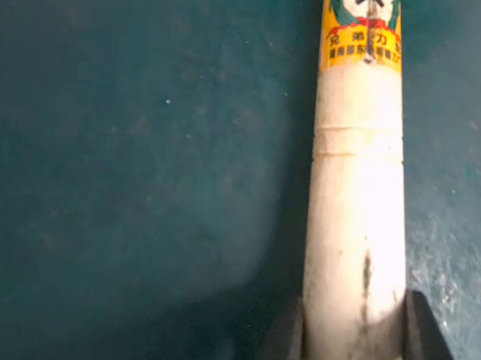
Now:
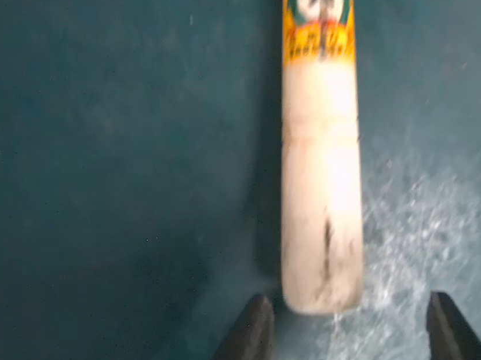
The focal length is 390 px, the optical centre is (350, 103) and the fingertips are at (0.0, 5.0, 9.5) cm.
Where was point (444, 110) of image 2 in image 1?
[475, 199]
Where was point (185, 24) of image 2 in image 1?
[160, 106]
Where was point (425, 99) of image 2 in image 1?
[452, 188]
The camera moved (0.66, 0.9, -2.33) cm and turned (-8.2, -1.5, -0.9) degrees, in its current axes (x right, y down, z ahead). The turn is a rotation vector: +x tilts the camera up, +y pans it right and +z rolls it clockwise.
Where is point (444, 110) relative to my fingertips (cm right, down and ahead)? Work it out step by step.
Match in image 1: (475, 199)
Lens distortion: small
Corrected for the turn = (475, 199) rotated by (8.2, 1.5, 0.9) degrees = (482, 144)
Parallax in x = 482 - 444 = 38 px
Pixels from centre = 482 - 350 = 132 px
Depth = (focal length * move right - pixels from centre * move ahead) / parallax = (390 * 0.66 - 132 * (-2.33)) / 38 = (257.4 - (-307.56)) / 38 = 564.96 / 38 = 14.9 cm
Right of the camera = (x - centre x) * depth / focal length = (444 - 350) * 14.9 / 390 = 3.6 cm
Down from the camera = (y - centre y) * depth / focal length = (110 - 103) * 14.9 / 390 = 0.3 cm
From the fingertips = (right, down, depth) - fingertips = (3.6, 0.3, 14.9) - (0.0, 5.0, 9.5) = (3.6, -4.7, 5.4) cm
Between the fingers? no
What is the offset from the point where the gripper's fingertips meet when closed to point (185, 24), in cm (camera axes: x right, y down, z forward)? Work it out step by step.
Match in image 1: (160, 106)
Lens distortion: small, but non-square pixels can throw off triangulation
Depth by eye ≈ 12.1 cm
Right of the camera ≈ -5.1 cm
Down from the camera ≈ -2.3 cm
From the fingertips = (right, down, depth) - fingertips = (-5.1, -2.3, 12.1) - (0.0, 5.0, 9.5) = (-5.1, -7.3, 2.6) cm
Between the fingers? no
